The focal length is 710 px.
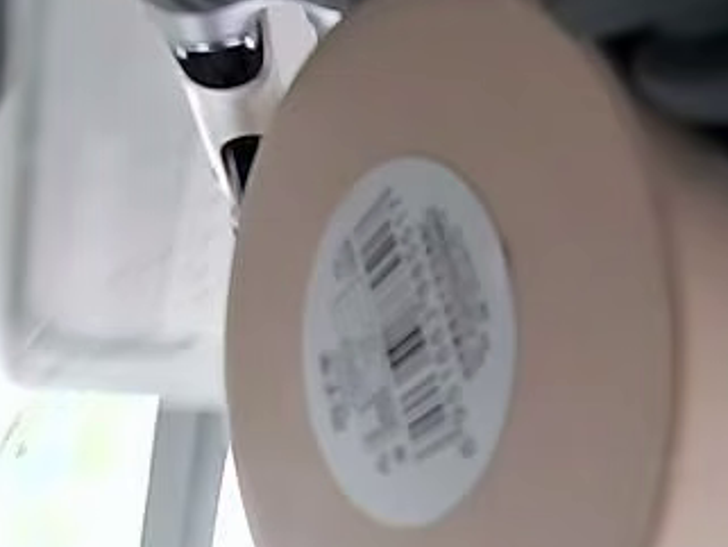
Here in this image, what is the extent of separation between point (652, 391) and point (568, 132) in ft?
0.082

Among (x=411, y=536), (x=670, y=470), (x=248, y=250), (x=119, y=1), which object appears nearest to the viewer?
(x=670, y=470)

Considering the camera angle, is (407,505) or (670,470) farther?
(407,505)

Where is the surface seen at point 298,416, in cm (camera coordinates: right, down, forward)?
(-0.9, 2.0, 9.9)

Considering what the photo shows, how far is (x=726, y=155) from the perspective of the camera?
0.062m

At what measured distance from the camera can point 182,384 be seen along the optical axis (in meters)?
0.803

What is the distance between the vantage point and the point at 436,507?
0.244 feet

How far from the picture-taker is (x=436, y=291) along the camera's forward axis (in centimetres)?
7.7

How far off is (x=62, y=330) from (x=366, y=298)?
0.734 m

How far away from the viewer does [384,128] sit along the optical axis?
0.086 metres

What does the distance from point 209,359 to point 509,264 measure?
2.488 feet

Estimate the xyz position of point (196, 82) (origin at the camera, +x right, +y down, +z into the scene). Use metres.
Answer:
(-0.025, -0.029, 0.120)

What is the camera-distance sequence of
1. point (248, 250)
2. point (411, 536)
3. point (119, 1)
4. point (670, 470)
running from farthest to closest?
point (119, 1) → point (248, 250) → point (411, 536) → point (670, 470)

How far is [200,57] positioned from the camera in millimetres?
112

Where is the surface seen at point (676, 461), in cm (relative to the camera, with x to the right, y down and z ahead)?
(2.5, 1.5, 5.3)

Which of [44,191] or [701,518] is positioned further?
[44,191]

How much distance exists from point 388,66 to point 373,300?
0.088ft

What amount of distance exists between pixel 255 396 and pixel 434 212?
0.149 ft

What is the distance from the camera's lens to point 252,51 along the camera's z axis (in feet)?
0.363

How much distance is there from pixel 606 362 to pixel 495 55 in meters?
0.033

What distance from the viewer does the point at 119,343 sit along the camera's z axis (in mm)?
775

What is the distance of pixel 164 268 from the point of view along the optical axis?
762 mm
